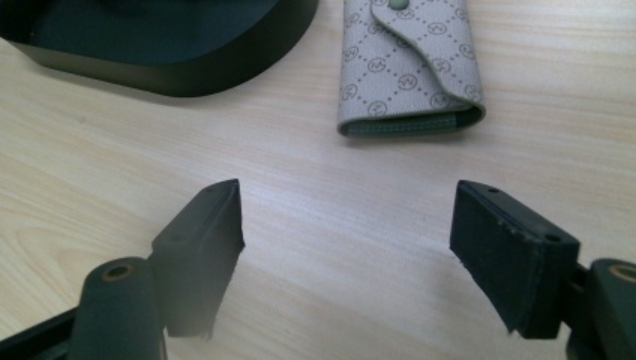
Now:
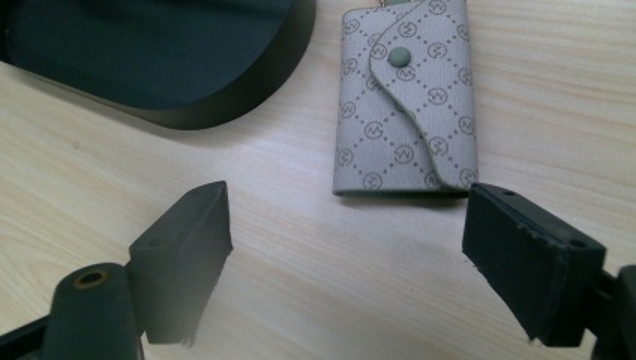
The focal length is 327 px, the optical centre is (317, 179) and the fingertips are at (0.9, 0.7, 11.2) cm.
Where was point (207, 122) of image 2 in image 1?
[213, 85]
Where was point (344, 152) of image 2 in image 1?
[348, 88]
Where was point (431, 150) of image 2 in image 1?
[434, 68]
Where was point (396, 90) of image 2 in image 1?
[397, 26]
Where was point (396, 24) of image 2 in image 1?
out of view
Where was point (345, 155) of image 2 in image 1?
[349, 90]
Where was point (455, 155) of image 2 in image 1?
[458, 72]
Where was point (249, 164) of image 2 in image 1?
[253, 119]
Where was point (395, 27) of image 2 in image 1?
out of view
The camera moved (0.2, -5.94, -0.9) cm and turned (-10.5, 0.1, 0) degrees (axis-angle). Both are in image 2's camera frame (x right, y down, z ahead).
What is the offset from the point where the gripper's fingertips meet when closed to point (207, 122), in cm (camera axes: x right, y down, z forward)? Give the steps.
Match in image 1: (213, 85)
Lens distortion: small
With the camera's turn undone = (213, 85) rotated by (10.5, -0.1, 0) degrees = (205, 16)
Disparity in y = 16 - 122 = -106 px
Pixels from centre = 16 - 179 = -163 px
Depth = (focal length × move down - pixels from centre × move ahead) / disparity = (327 × (-5.94) - (-163) × (-0.9)) / (-106) = (-1942.38 - 146.7) / (-106) = -2089.08 / (-106) = 19.7 cm
Right of the camera = (x - centre x) × depth / focal length = (207 - 317) × 19.7 / 327 = -6.6 cm
Down from the camera = (y - centre y) × depth / focal length = (122 - 179) × 19.7 / 327 = -3.4 cm
From the fingertips = (right, down, depth) - fingertips = (-6.6, -3.4, 19.7) - (0.9, 0.7, 11.2) = (-7.5, -4.1, 8.5) cm
Would the fingertips close on that exact spot? no
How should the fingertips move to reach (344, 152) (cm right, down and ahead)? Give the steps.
Match in image 1: (348, 88)
Lens distortion: small
With the camera's turn undone = (348, 88) rotated by (10.5, -0.1, 0) degrees = (350, 19)
Disparity in y = 19 - 152 = -133 px
Pixels from centre = 19 - 179 = -160 px
Depth = (focal length × move down - pixels from centre × move ahead) / disparity = (327 × (-5.94) - (-160) × (-0.9)) / (-133) = (-1942.38 - 144) / (-133) = -2086.38 / (-133) = 15.7 cm
Right of the camera = (x - centre x) × depth / focal length = (344 - 317) × 15.7 / 327 = 1.3 cm
Down from the camera = (y - centre y) × depth / focal length = (152 - 179) × 15.7 / 327 = -1.3 cm
From the fingertips = (right, down, depth) - fingertips = (1.3, -1.3, 15.7) - (0.9, 0.7, 11.2) = (0.4, -2.0, 4.5) cm
Would the fingertips close on that exact spot? no
